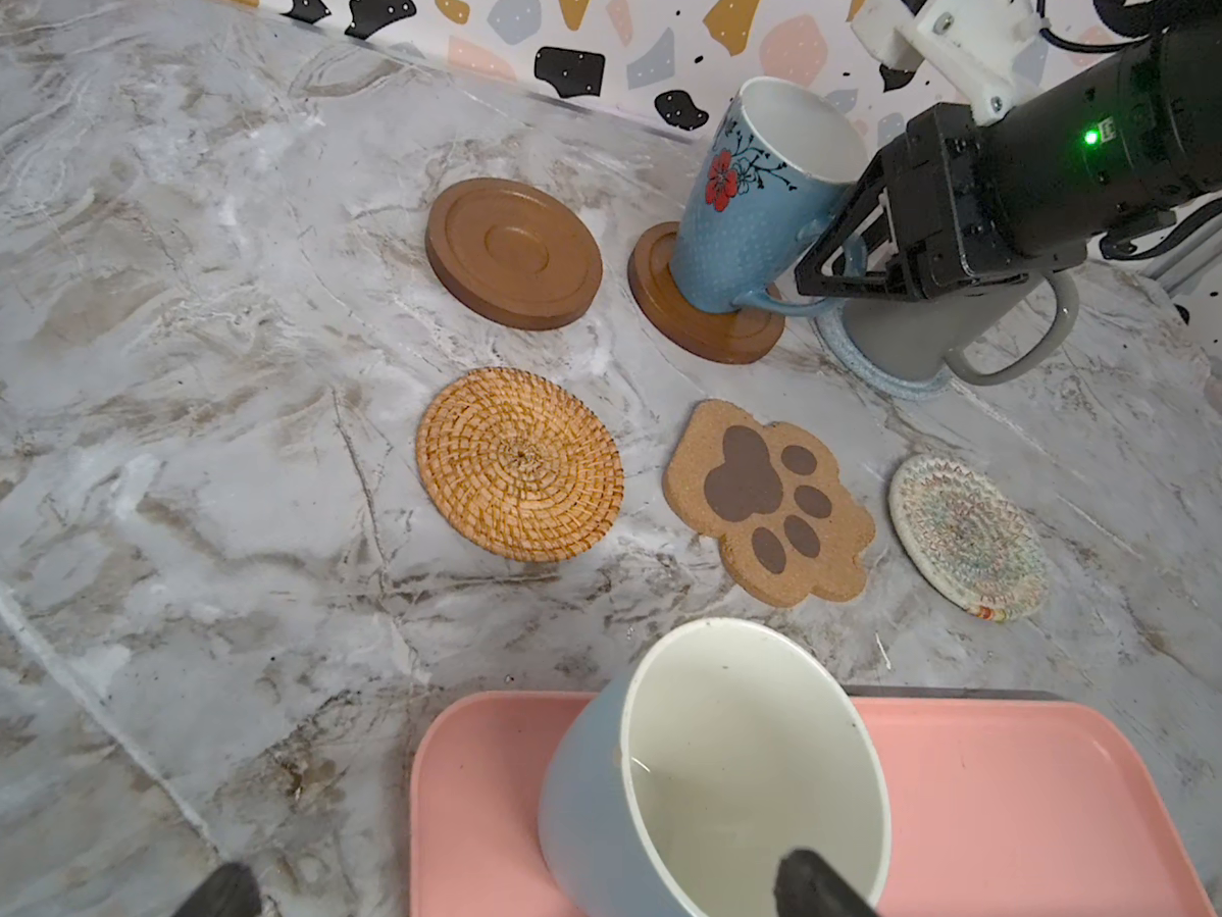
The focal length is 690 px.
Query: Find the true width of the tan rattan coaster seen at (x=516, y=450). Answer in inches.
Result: 4.1 in
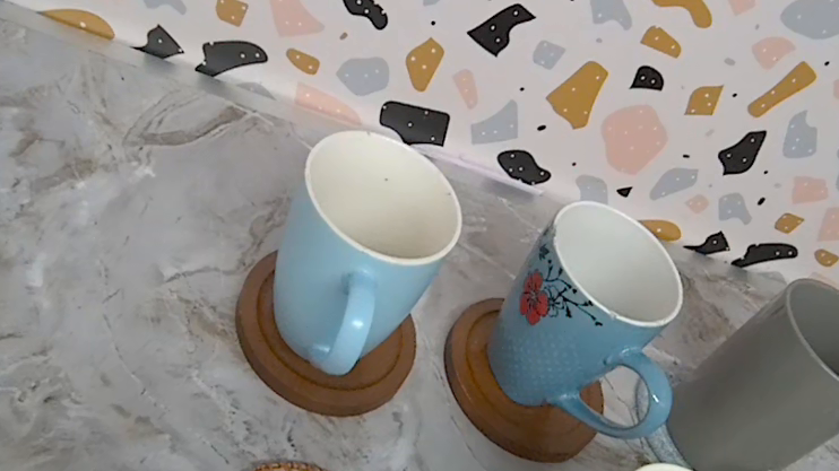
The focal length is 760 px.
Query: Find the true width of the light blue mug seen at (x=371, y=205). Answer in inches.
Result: 2.9 in
